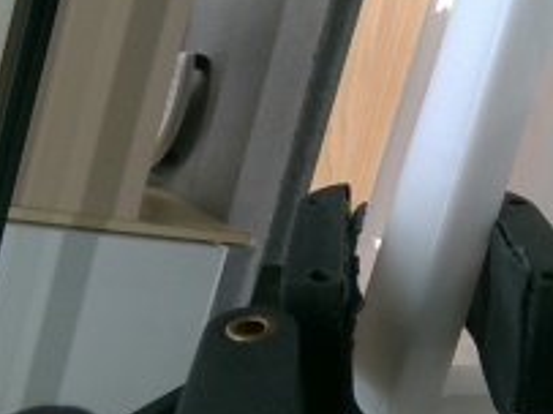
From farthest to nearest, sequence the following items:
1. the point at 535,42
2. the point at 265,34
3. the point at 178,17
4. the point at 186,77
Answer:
the point at 186,77 → the point at 265,34 → the point at 178,17 → the point at 535,42

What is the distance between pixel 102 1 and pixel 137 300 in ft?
2.216

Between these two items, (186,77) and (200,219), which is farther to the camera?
(186,77)

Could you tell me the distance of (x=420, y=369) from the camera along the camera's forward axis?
9.1cm

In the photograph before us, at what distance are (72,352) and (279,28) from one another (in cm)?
95.9

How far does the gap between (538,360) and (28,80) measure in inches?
38.30

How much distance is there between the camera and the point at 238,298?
1.573 metres

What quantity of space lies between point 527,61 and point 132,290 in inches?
55.65

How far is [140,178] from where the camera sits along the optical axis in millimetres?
1405

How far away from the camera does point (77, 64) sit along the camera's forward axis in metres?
1.273

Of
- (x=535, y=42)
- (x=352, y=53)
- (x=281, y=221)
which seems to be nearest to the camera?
(x=535, y=42)

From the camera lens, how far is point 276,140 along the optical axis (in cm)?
154.0

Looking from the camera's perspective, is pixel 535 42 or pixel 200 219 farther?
pixel 200 219

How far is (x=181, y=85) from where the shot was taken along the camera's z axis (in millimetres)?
1856

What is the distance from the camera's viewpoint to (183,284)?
1.501 meters

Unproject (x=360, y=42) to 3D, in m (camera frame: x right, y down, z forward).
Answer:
(0.070, -0.135, 0.475)

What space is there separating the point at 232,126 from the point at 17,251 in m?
0.679

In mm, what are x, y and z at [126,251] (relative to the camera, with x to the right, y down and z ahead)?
(-336, 102, 1400)

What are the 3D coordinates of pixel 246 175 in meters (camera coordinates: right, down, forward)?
(-0.076, -0.086, 1.631)

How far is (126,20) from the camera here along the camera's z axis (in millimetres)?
1300

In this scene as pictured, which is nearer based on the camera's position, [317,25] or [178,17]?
[178,17]

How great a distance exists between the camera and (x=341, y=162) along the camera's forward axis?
472 mm

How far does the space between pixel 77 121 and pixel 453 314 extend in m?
1.308
